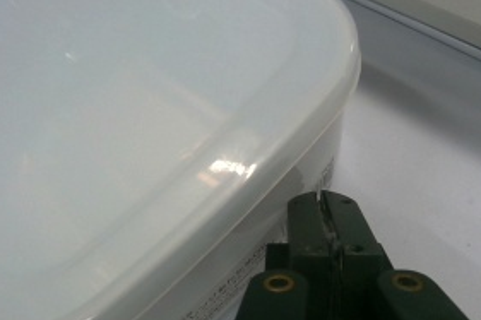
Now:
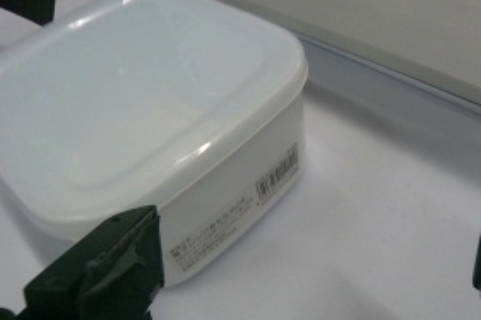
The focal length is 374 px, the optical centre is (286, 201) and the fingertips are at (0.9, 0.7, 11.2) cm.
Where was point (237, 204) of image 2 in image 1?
[254, 253]
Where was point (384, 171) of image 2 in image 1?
[438, 179]
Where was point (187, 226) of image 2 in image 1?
[188, 302]
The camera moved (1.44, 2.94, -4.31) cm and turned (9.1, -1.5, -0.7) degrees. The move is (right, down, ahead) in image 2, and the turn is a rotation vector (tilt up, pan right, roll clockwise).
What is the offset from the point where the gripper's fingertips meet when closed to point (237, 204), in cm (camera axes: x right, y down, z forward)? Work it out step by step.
Match in image 1: (254, 253)
Lens distortion: small
With the camera's turn undone = (254, 253) rotated by (-9.1, 1.5, 0.7) degrees = (262, 315)
Parallax in y = 315 − 204 = 111 px
Pixels from centre = 315 − 201 = 114 px
Depth = (focal length × move down − pixels from centre × move ahead) / parallax = (374 × 2.94 − 114 × (-4.31)) / 111 = (1099.56 − (-491.34)) / 111 = 1590.9 / 111 = 14.3 cm
Right of the camera = (x − centre x) × depth / focal length = (237 − 286) × 14.3 / 374 = -1.9 cm
Down from the camera = (y − centre y) × depth / focal length = (204 − 201) × 14.3 / 374 = 0.1 cm
From the fingertips = (right, down, depth) − fingertips = (-1.9, 0.1, 14.3) − (0.9, 0.7, 11.2) = (-2.8, -0.6, 3.1) cm
Would closing now pinch that exact spot? no
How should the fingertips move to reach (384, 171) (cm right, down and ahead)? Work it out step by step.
Match in image 1: (438, 179)
Lens distortion: small
With the camera's turn undone = (438, 179) rotated by (-9.1, 1.5, 0.7) degrees = (450, 241)
Parallax in y = 241 − 171 = 70 px
Pixels from centre = 241 − 201 = 40 px
Depth = (focal length × move down − pixels from centre × move ahead) / parallax = (374 × 2.94 − 40 × (-4.31)) / 70 = (1099.56 − (-172.4)) / 70 = 1271.96 / 70 = 18.2 cm
Right of the camera = (x − centre x) × depth / focal length = (384 − 286) × 18.2 / 374 = 4.8 cm
Down from the camera = (y − centre y) × depth / focal length = (171 − 201) × 18.2 / 374 = -1.5 cm
From the fingertips = (right, down, depth) − fingertips = (4.8, -1.5, 18.2) − (0.9, 0.7, 11.2) = (3.9, -2.2, 7.0) cm
Would closing now pinch that exact spot? no
